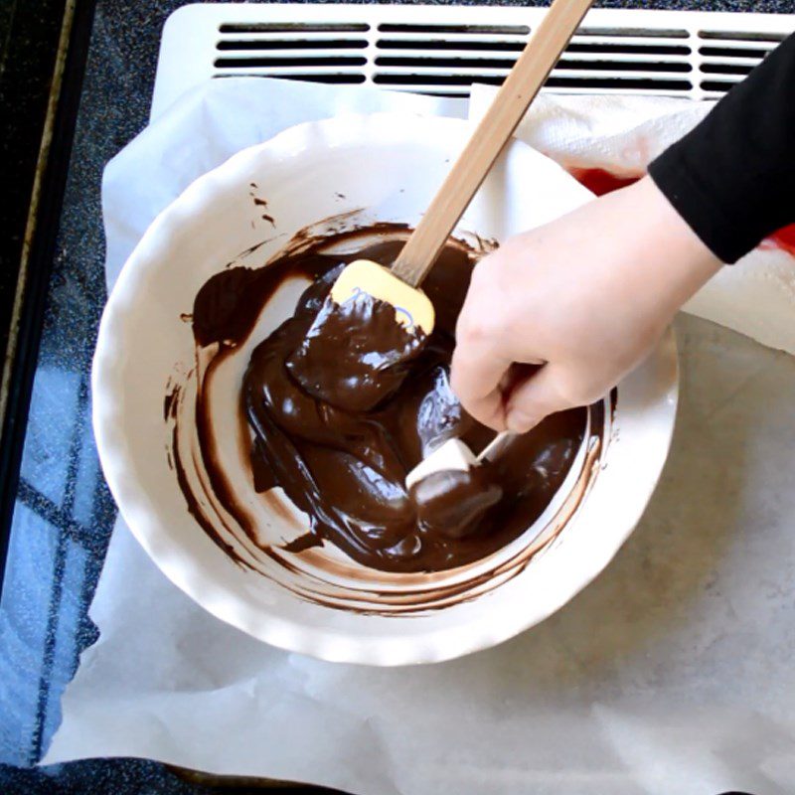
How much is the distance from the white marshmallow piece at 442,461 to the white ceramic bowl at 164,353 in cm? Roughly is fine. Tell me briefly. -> It's about 14 cm.
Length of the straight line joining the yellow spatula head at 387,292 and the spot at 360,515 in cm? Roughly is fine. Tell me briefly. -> Roughly 11 cm.
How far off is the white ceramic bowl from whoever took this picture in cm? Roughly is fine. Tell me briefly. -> Somewhere near 62 cm.
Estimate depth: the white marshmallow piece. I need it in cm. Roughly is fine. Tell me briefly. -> Its depth is about 63 cm.
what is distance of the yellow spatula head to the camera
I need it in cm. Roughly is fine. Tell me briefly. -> Maybe 63 cm.
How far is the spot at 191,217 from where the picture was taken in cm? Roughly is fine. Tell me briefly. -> It's 61 cm away.
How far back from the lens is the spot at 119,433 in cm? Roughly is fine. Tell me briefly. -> It's about 59 cm away.
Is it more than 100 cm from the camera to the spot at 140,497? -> no
